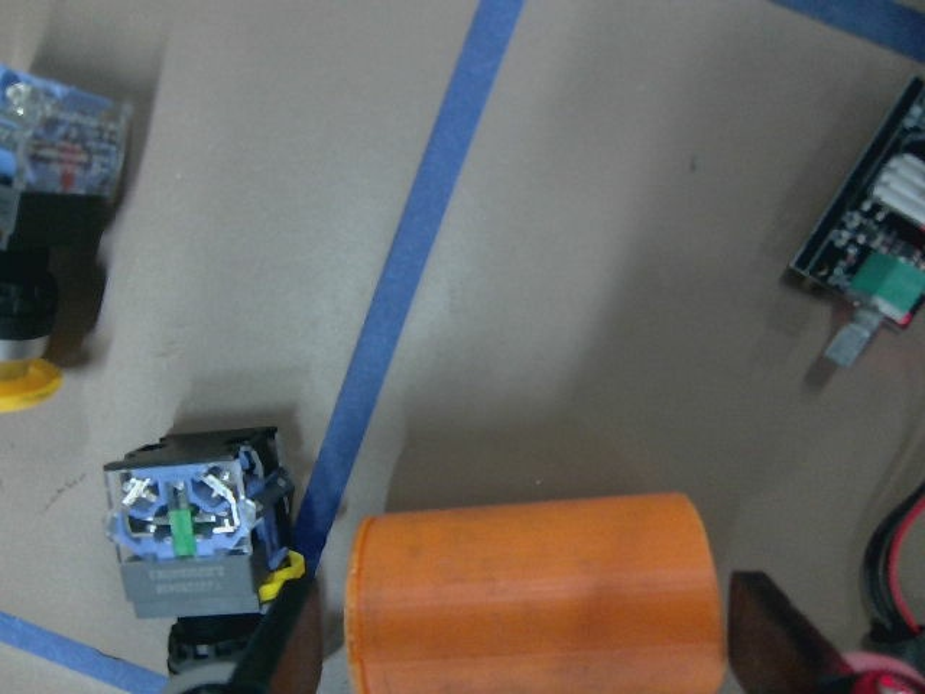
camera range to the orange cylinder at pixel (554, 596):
0.144 m
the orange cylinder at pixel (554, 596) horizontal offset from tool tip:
Right by 0.007 m
